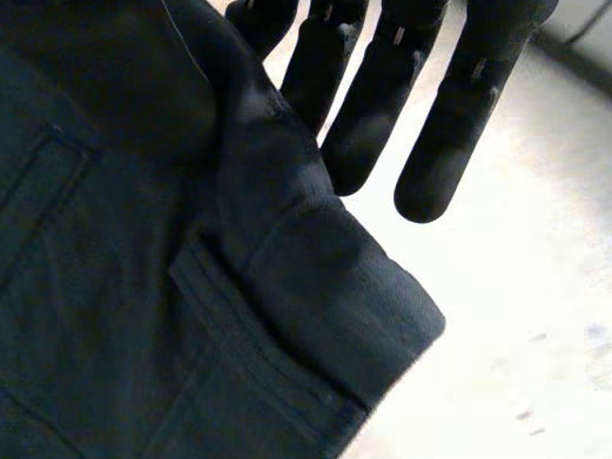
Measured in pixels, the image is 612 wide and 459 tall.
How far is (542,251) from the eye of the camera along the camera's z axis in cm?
87.2

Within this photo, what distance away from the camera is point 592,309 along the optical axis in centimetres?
83.8

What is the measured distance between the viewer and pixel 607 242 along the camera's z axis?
2.991ft

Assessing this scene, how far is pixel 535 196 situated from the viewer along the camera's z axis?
940mm

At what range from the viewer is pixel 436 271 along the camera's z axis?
78.1 centimetres

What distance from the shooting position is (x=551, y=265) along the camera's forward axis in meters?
0.862

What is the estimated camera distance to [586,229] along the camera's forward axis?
91.7 centimetres

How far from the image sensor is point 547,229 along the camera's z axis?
2.945 feet
